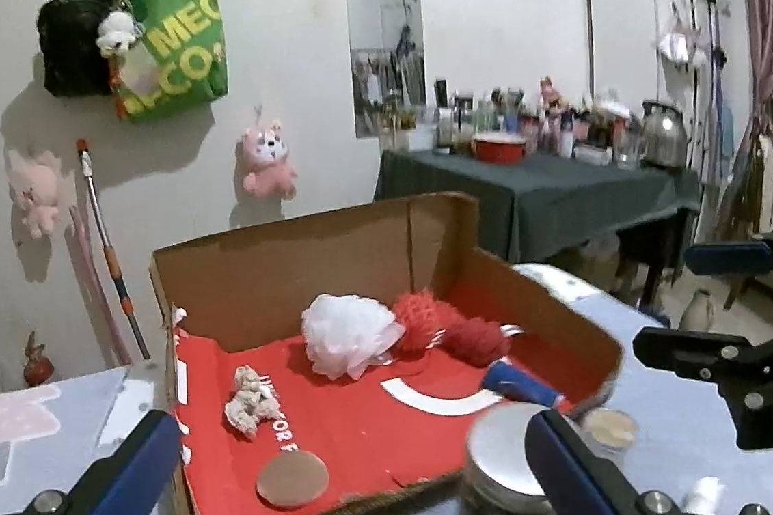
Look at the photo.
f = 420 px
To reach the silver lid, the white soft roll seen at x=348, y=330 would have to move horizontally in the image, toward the right.
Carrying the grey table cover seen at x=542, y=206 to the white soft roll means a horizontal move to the left in the frame.
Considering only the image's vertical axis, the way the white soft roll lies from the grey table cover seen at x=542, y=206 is down.
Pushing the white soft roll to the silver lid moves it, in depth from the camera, closer
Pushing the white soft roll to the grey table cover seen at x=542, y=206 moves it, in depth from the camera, farther
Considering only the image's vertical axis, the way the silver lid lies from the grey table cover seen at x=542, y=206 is down.
